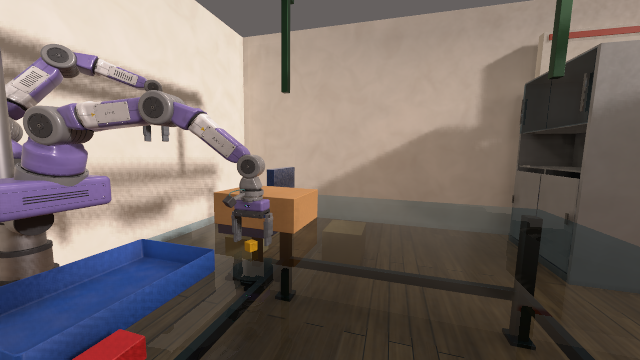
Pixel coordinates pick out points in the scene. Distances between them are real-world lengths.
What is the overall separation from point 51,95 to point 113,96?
17.94 inches

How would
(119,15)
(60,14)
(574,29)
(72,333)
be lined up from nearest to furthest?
(72,333) → (60,14) → (119,15) → (574,29)

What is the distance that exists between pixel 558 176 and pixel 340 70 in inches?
115.25

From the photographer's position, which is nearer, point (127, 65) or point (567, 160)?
point (127, 65)

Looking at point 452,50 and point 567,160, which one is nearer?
point 567,160

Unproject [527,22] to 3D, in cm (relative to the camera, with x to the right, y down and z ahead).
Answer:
(260.0, -197.3, 308.9)

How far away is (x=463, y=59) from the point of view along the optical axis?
3.321 metres

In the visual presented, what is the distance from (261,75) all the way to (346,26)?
1.556 m

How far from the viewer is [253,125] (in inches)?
169.12

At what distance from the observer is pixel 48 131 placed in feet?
2.250

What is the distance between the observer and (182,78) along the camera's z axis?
3.044 metres

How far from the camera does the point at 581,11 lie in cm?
293.6

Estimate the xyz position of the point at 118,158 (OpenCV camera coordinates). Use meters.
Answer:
(-1.941, -0.207, 2.375)

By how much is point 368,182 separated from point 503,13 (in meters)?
2.772

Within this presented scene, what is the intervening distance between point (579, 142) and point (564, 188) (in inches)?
43.02

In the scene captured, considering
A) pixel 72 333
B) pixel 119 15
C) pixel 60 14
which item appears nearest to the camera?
pixel 72 333

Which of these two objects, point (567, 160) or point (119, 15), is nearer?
point (119, 15)

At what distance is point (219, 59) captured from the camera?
144.25 inches

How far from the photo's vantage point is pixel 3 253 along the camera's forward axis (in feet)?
2.424

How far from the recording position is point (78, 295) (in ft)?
1.631

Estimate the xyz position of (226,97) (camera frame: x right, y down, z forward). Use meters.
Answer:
(-1.463, -1.291, 3.857)

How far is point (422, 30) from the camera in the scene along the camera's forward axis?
3423 mm

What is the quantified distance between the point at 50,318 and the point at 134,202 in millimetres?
2562
